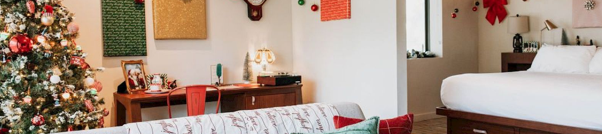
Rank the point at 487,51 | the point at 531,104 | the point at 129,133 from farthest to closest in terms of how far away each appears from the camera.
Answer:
1. the point at 487,51
2. the point at 531,104
3. the point at 129,133

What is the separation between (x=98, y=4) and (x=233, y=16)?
1.38 meters

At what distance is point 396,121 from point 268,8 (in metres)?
3.61

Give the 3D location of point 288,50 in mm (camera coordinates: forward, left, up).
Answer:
(6234, 143, 188)

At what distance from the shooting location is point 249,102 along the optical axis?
5270mm

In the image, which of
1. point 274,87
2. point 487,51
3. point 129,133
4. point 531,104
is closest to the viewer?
point 129,133

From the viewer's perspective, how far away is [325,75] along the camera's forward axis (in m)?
5.80

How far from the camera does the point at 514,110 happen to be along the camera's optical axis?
176 inches

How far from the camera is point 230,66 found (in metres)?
5.86

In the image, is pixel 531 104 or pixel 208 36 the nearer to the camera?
pixel 531 104

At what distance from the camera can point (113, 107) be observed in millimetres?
5166

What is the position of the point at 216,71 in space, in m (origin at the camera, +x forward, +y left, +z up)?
(5.71, 0.88, -0.04)

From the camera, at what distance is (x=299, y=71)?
6.20m

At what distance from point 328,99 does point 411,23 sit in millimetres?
1815

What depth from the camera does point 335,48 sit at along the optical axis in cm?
561

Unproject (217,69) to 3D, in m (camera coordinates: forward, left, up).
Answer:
(5.64, 0.86, -0.03)

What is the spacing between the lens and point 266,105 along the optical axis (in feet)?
17.7

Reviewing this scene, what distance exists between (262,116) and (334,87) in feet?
9.83

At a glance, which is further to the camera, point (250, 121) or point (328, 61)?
point (328, 61)

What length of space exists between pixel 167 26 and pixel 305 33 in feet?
4.92

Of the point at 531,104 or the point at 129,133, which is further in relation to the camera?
the point at 531,104

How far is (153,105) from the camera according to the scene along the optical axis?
5.34 m

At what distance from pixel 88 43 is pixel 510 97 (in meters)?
3.70
